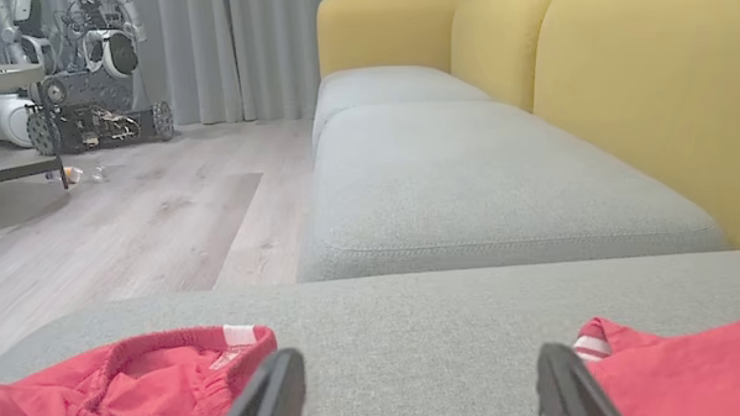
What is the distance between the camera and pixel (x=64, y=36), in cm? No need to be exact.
~341 centimetres
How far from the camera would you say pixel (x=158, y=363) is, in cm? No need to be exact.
~36 centimetres
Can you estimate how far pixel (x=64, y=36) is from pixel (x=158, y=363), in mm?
~3518 millimetres
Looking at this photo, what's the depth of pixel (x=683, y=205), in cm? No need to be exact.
~81 centimetres
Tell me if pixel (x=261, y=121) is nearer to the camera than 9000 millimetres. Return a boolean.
true
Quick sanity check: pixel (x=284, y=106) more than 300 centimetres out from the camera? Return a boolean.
true
